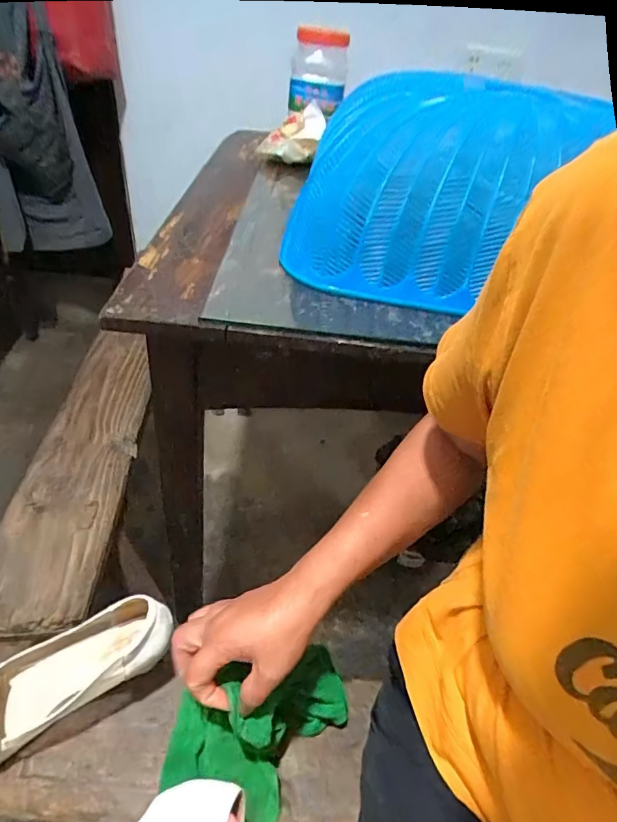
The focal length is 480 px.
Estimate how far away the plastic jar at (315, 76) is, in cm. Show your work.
Edge pixels: (333, 28), (324, 115)
Physical span ≈ 14.3 cm
Apparent span = √((333 - 324)² + (115 - 28)²) = 87 px
Depth = focal length × physical span / apparent span = 480 × 14.3 / 87 = 78.9 cm
